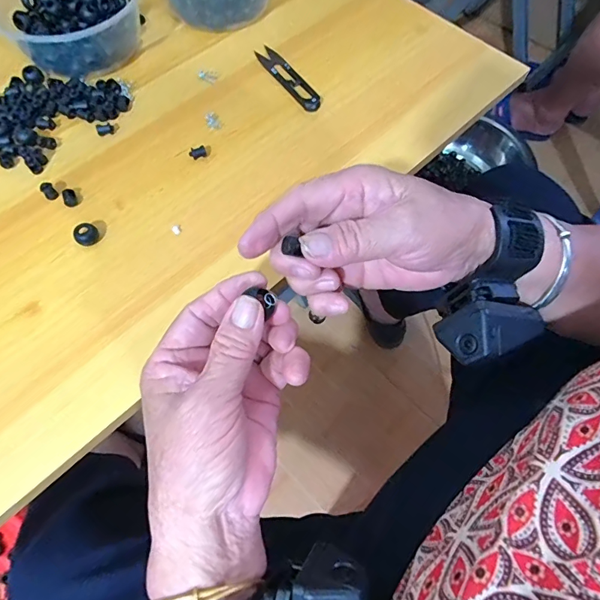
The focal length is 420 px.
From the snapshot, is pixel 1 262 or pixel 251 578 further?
pixel 1 262

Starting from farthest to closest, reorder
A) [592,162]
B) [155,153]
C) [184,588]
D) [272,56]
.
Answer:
[592,162] > [272,56] > [155,153] > [184,588]

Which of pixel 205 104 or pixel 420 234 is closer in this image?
pixel 420 234

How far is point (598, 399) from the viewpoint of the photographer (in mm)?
179

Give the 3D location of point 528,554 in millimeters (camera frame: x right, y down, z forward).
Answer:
(83, 93, 153)

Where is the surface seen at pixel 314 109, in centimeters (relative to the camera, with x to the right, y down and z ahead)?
(1.3, -17.6, 38.9)

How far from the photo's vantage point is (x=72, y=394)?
280 millimetres

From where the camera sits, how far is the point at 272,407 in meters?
0.223

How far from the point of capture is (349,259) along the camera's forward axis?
0.682 ft

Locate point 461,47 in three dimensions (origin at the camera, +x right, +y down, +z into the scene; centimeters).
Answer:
(16.1, -25.2, 41.8)

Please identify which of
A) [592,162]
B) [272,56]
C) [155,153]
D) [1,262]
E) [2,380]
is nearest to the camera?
[2,380]

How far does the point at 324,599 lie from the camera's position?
0.173 meters

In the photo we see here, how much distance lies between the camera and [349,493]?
690mm

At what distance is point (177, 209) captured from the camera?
1.120 feet

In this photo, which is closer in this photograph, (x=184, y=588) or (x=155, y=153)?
(x=184, y=588)

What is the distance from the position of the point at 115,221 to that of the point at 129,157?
0.066 metres

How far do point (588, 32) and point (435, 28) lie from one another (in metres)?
0.427

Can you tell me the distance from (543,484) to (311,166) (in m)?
0.285

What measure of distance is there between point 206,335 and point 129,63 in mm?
335

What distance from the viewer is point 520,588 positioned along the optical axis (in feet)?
0.482

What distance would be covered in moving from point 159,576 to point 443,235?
197 millimetres

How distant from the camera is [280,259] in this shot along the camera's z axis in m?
0.215

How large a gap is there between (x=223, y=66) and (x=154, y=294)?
0.798ft
